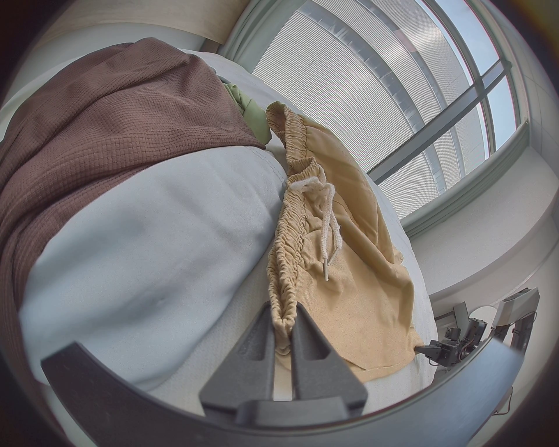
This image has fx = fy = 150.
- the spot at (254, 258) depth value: 0.112 m
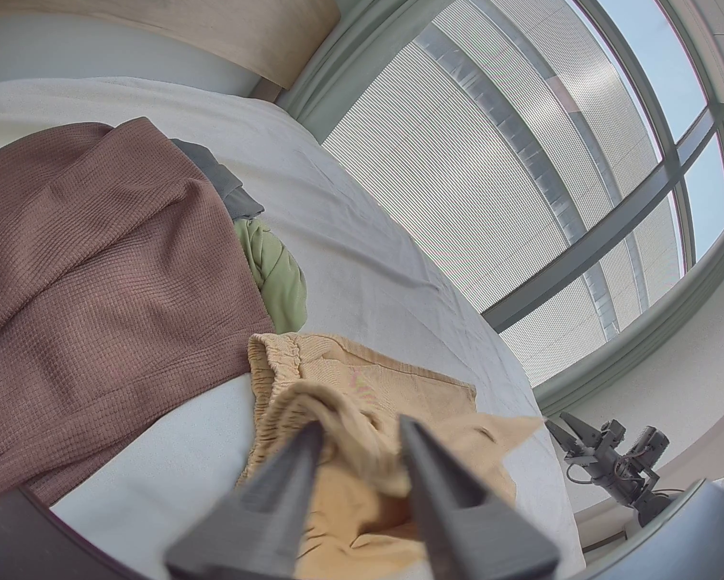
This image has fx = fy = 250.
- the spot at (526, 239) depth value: 1.176 m
